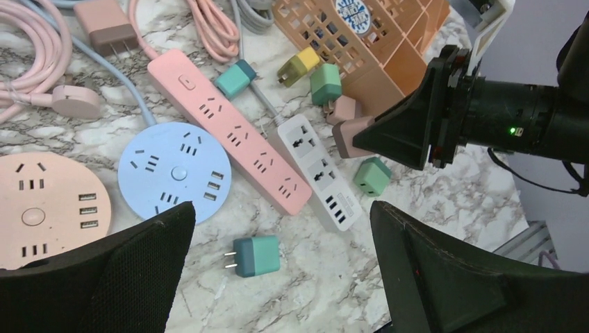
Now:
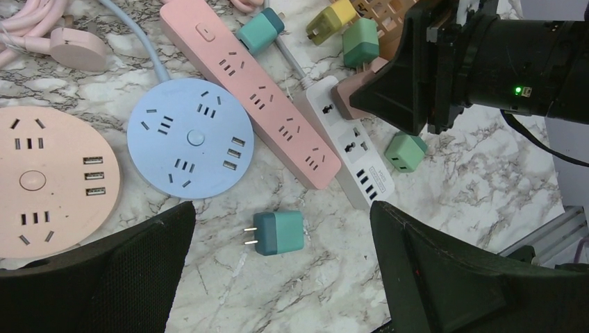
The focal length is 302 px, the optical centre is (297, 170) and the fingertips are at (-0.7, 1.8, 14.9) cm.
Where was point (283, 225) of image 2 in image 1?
[260, 248]
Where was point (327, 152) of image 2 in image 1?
[298, 181]
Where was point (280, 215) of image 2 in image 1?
[257, 239]
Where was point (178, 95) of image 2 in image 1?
[163, 137]
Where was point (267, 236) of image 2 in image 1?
[246, 259]
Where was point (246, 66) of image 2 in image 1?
[223, 109]
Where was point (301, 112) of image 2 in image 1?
[273, 147]
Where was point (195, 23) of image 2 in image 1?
[178, 75]
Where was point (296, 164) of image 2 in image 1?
[270, 193]
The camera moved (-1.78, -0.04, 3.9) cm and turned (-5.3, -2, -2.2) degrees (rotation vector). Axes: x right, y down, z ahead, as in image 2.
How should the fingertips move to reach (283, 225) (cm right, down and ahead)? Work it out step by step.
In image 1: (260, 248)
Lens distortion: small
Corrected for the turn = (260, 248) rotated by (5.3, 2, 2.2) degrees = (269, 217)
Shift in x = 269 - 283 = -14 px
Pixels from centre = 269 - 297 = -28 px
Depth = (focal length * move right - pixels from centre * move ahead) / shift = (302 * (-1.78) - (-28) * 3.9) / (-14) = (-537.56 - (-109.2)) / (-14) = -428.36 / (-14) = 30.6 cm
Right of the camera = (x - centre x) * depth / focal length = (283 - 297) * 30.6 / 302 = -1.4 cm
Down from the camera = (y - centre y) * depth / focal length = (225 - 170) * 30.6 / 302 = 5.6 cm
Offset = (right, down, depth) - fingertips = (-1.4, 5.6, 30.6) - (-0.7, 1.8, 14.9) = (-0.7, 3.8, 15.7) cm
Between the fingers? no
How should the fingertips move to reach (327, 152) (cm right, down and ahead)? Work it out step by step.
In image 1: (298, 181)
Lens distortion: small
Corrected for the turn = (298, 181) rotated by (5.3, 2, 2.2) degrees = (309, 153)
Shift in x = 309 - 327 = -18 px
Pixels from centre = 309 - 297 = 12 px
Depth = (focal length * move right - pixels from centre * move ahead) / shift = (302 * (-1.78) - 12 * 3.9) / (-18) = (-537.56 - 46.8) / (-18) = -584.36 / (-18) = 32.5 cm
Right of the camera = (x - centre x) * depth / focal length = (327 - 297) * 32.5 / 302 = 3.2 cm
Down from the camera = (y - centre y) * depth / focal length = (152 - 170) * 32.5 / 302 = -1.9 cm
Offset = (right, down, depth) - fingertips = (3.2, -1.9, 32.5) - (-0.7, 1.8, 14.9) = (3.9, -3.7, 17.6) cm
Between the fingers? no
